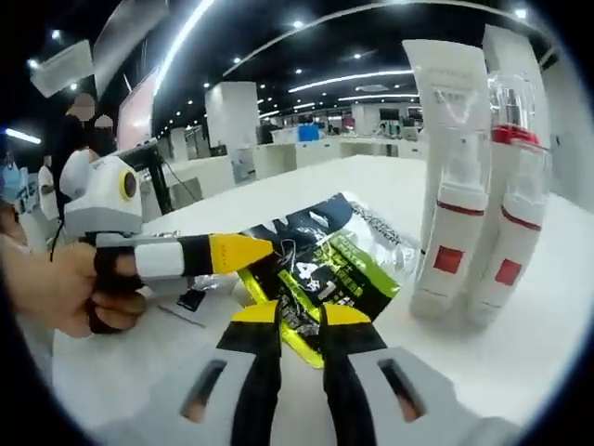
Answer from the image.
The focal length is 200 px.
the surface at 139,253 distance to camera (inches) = 3.4
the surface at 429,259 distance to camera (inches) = 3.7
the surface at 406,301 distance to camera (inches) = 5.0
